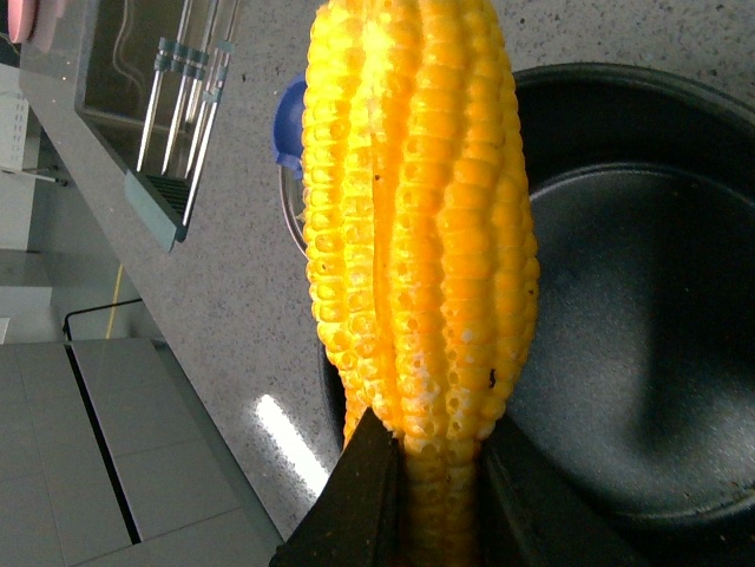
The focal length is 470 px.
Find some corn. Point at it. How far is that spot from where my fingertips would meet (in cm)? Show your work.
Where the fingertips would meet: pixel (414, 394), depth ~ 10.0 cm
Corn: pixel (422, 271), depth ~ 7.6 cm
Forward = object depth - fingertip depth = 7.6 - 10.0 = -2.4 cm
Right of the fingertips ~ -0.1 cm
Down from the fingertips ~ -2.5 cm
Straight-line distance = sqrt(forward**2 + right**2 + down**2) = sqrt((-2.4)**2 + (-0.1)**2 + (-2.5)**2) = 3.5 cm
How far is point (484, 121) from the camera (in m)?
0.08
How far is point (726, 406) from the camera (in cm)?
16.5
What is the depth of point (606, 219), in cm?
18.8
